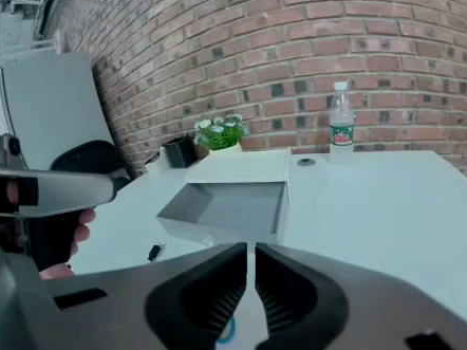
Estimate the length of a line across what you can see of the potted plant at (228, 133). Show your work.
Physical size ≈ 19.2 cm
Endpoints: (195, 137), (247, 131)
Size in the image = √((247 - 195)² + (137 - 131)²) = 52 px
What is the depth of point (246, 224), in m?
0.29
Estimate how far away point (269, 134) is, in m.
0.58
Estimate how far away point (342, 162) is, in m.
0.42
